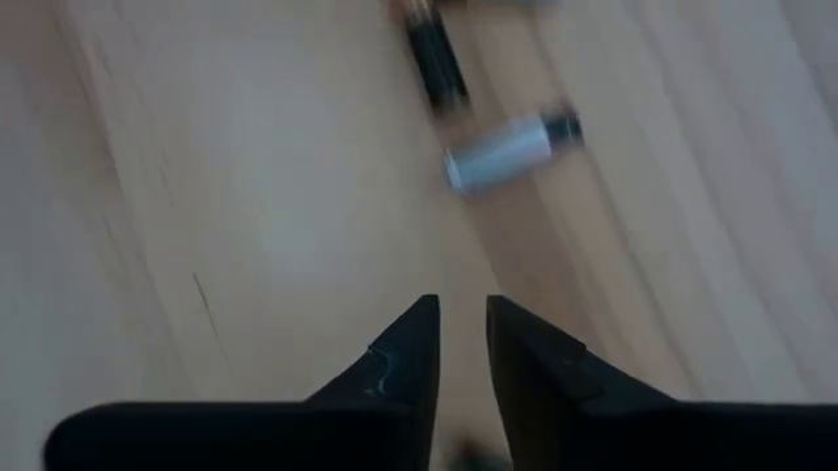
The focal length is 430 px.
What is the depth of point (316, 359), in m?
0.145
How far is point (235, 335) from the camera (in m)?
0.145
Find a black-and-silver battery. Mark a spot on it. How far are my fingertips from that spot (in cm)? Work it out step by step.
Where the fingertips would meet: at (464, 309), depth ≈ 10.9 cm
Black-and-silver battery: at (495, 158), depth ≈ 14.5 cm
Forward = object depth - fingertip depth = 14.5 - 10.9 = 3.6 cm
Right of the fingertips ≈ 1.4 cm
Down from the fingertips ≈ -4.5 cm
Straight-line distance = √(forward² + right² + down²) = √(3.6² + 1.4² + (-4.5)²) = 5.9 cm
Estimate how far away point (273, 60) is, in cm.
15.3
